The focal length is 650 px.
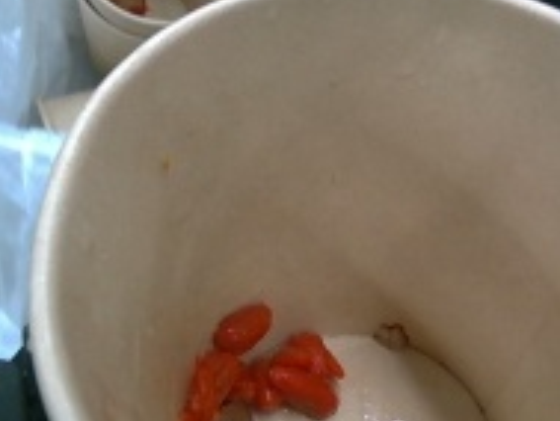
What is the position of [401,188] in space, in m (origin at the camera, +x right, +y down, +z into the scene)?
(0.024, -0.004, 0.125)

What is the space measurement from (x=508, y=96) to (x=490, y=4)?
0.046 ft

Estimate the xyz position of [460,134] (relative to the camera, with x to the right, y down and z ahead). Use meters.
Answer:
(0.031, -0.013, 0.107)

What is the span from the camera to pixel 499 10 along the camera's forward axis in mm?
89

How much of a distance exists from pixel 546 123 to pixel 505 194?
0.019 m

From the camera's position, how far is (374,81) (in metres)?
0.102

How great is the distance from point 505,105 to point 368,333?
0.084m

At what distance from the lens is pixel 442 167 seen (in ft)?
0.379

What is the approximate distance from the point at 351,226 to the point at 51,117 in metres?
0.217

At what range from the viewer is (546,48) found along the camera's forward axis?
0.290 feet

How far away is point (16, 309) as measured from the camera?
217 millimetres

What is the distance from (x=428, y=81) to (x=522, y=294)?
4.6 centimetres

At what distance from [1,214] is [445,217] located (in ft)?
0.454

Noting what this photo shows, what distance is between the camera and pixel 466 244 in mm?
127

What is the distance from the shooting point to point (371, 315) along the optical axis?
0.161 meters

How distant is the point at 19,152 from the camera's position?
19.0 cm

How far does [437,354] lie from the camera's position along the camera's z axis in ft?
0.523

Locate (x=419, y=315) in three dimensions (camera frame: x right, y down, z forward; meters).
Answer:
(0.034, 0.026, 0.156)
